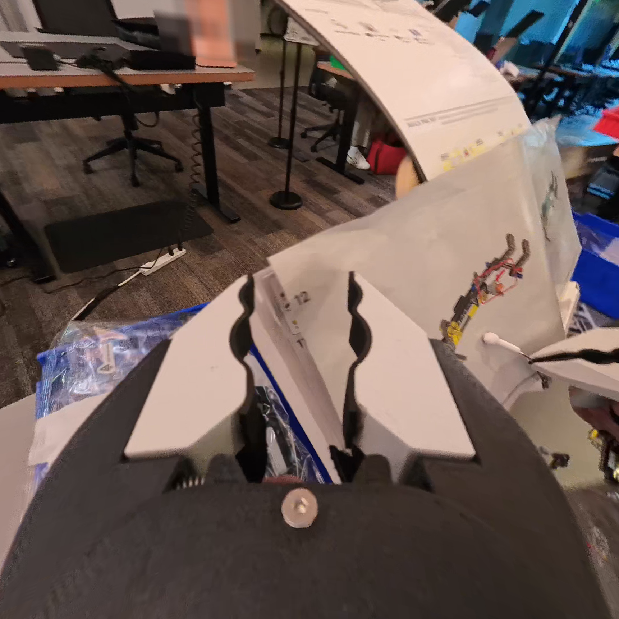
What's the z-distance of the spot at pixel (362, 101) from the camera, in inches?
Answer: 93.6
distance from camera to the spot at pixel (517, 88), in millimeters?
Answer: 3612
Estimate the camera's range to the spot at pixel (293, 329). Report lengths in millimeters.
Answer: 163
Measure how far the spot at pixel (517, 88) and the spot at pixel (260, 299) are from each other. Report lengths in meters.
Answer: 5.074
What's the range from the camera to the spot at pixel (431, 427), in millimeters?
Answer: 67
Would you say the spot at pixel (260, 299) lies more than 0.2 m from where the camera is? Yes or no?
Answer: no
